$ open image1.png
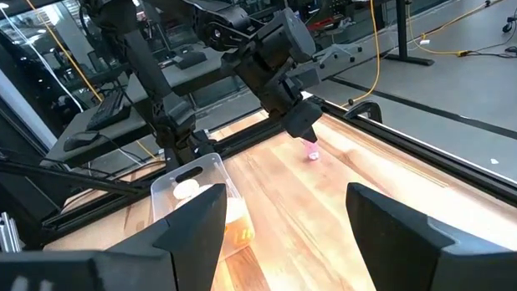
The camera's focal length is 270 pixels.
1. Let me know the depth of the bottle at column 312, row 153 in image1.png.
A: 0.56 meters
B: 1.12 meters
A
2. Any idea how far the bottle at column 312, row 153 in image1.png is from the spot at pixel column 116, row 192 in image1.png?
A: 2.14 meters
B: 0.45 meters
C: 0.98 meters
B
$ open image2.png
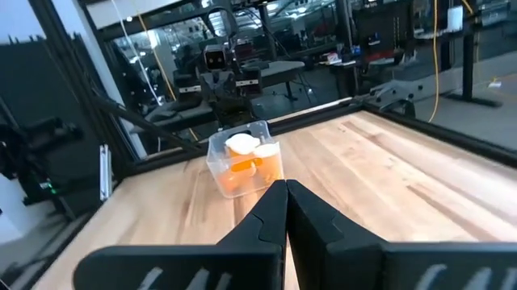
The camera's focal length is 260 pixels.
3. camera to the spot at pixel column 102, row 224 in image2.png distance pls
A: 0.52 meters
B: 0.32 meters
A
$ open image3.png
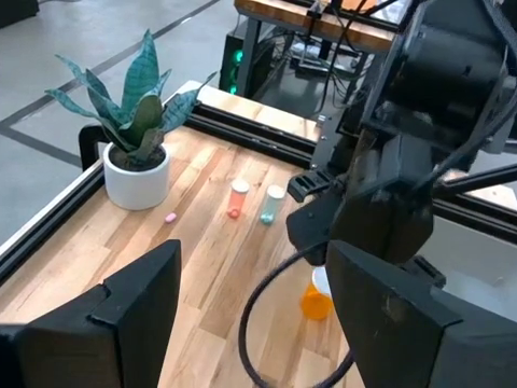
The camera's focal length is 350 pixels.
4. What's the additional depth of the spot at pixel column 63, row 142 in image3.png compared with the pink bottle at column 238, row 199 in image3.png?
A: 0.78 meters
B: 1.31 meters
B
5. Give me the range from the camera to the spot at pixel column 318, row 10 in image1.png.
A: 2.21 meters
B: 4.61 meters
A
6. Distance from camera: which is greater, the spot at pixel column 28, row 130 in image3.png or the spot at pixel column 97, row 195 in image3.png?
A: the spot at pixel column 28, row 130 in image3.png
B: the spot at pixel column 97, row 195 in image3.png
A
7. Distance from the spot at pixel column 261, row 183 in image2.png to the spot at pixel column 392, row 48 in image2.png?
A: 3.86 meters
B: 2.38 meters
B
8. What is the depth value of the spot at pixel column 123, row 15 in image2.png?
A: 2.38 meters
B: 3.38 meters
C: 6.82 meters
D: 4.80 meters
B
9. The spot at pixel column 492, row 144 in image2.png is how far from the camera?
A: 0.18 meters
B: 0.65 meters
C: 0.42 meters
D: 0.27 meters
C
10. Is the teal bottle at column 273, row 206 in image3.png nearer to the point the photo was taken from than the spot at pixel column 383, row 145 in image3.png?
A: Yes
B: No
B
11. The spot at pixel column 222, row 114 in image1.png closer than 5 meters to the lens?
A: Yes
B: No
A
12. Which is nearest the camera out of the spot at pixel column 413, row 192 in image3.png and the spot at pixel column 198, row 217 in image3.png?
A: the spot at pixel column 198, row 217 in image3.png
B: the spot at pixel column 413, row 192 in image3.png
B
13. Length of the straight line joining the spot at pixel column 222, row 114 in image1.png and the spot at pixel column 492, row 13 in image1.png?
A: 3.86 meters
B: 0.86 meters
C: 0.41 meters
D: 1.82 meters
A
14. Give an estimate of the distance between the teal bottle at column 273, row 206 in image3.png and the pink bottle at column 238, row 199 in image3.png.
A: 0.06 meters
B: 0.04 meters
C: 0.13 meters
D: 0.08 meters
A
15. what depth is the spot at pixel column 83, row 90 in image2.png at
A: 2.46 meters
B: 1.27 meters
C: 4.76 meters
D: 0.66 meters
D
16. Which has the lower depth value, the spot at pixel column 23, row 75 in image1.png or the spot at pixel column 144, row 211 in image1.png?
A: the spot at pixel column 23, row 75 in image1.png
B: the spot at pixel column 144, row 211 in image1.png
B
